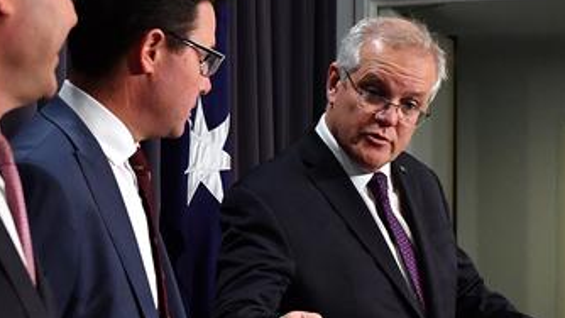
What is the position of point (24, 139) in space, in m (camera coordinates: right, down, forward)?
(-0.34, -0.03, 1.66)

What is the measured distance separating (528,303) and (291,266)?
398cm

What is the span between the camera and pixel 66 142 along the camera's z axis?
5.26 ft

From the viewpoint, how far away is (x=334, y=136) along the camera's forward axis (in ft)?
7.75

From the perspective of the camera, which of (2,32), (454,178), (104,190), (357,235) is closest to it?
(2,32)

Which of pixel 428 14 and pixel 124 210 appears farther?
pixel 428 14

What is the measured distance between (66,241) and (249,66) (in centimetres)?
207

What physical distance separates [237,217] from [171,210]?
0.64m

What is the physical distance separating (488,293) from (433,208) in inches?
8.1

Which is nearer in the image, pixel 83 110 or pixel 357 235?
pixel 83 110

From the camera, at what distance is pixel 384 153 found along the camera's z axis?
91.0 inches

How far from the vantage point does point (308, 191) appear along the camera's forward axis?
227cm

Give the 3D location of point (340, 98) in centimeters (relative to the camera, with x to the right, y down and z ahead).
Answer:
(11, -11, 235)

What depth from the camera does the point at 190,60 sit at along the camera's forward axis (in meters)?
1.73

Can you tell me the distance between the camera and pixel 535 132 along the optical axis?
599 centimetres

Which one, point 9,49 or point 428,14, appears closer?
point 9,49

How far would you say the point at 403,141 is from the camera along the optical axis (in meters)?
2.32

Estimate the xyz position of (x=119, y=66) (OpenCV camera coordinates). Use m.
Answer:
(-0.22, -0.12, 1.69)

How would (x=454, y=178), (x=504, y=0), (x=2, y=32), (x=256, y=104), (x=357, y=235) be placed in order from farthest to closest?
(x=454, y=178)
(x=504, y=0)
(x=256, y=104)
(x=357, y=235)
(x=2, y=32)

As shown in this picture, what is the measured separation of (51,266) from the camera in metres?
1.51

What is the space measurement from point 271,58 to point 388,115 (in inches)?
59.0

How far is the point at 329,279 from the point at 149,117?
608mm

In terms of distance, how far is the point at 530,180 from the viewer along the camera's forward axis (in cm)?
598
